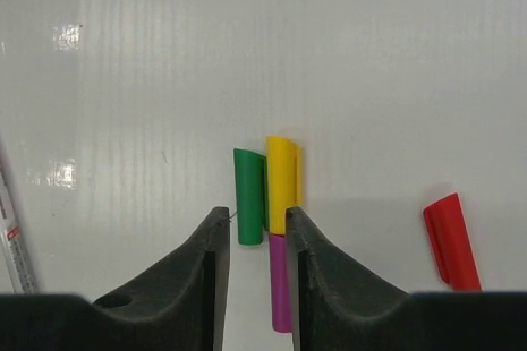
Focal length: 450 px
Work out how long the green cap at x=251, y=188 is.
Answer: I'd say 40 mm.
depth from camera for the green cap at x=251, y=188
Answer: About 191 mm.
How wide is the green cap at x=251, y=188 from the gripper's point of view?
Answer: Around 13 mm, I'd say.
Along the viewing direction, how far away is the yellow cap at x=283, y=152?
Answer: 187 mm.
